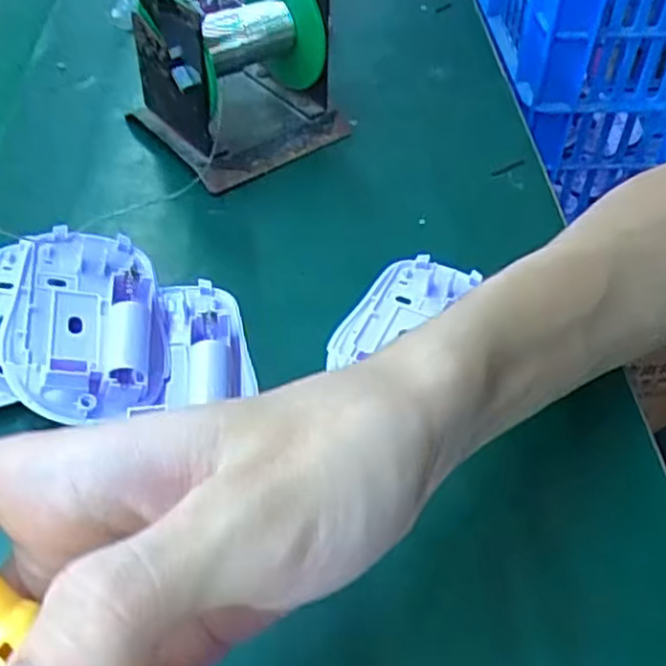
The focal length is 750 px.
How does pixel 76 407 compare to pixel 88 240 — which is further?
pixel 88 240

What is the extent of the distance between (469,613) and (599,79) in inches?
18.16

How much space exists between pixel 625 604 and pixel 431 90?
313 mm

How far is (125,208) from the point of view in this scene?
1.233 feet

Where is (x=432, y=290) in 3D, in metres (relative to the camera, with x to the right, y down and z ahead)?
(0.046, -0.020, 0.345)

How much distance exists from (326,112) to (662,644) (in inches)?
11.97

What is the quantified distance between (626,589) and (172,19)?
0.302 m

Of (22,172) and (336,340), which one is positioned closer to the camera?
(336,340)

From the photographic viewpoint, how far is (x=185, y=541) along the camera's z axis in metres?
0.132

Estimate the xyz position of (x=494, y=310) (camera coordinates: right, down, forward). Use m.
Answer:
(0.047, -0.007, 0.217)

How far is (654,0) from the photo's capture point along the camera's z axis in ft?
1.702

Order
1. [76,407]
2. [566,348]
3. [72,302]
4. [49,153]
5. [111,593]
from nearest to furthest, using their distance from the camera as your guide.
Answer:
[111,593]
[566,348]
[76,407]
[72,302]
[49,153]

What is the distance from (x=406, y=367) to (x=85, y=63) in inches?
14.03

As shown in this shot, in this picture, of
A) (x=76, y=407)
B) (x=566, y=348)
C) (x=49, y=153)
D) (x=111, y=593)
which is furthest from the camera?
(x=49, y=153)

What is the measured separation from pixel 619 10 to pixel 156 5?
34.4 centimetres

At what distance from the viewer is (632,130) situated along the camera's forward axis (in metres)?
0.603

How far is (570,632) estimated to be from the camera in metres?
0.249

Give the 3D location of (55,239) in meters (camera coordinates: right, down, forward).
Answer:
(-0.117, -0.040, 0.321)

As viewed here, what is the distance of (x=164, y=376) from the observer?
12.09 inches

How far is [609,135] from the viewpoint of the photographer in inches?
23.87

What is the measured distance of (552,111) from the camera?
582 millimetres

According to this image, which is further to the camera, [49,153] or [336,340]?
[49,153]

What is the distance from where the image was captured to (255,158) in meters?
0.391
